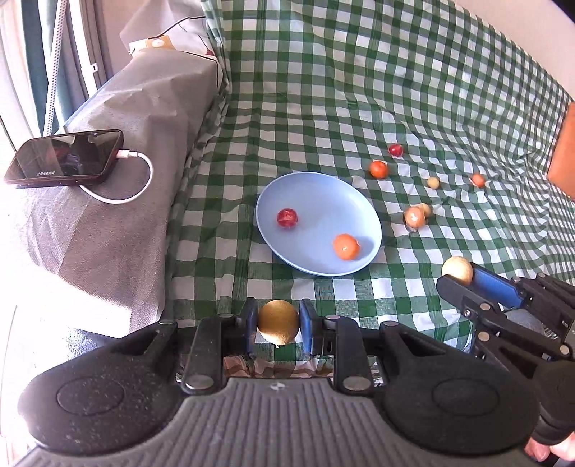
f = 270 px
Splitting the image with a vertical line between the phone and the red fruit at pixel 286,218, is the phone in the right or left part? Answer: Left.
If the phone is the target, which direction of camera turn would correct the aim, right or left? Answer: Left.
